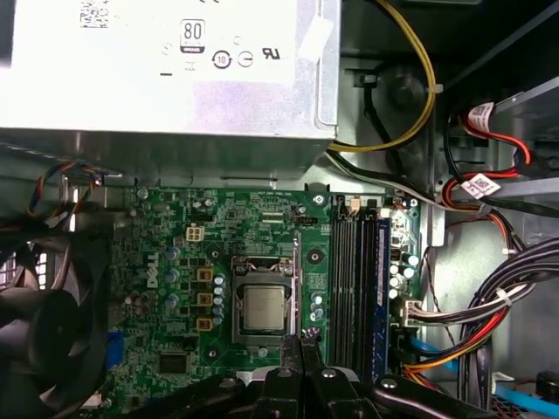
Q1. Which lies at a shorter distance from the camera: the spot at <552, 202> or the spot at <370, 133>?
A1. The spot at <552, 202>

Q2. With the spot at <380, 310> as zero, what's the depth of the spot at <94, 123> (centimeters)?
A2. -12.1 cm

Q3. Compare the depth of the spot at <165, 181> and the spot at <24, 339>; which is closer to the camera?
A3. The spot at <24, 339>

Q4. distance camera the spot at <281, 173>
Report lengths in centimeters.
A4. 23.1 cm

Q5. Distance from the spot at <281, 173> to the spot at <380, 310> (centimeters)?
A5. 11.7 cm

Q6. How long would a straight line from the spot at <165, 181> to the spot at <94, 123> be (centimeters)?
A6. 15.0 cm

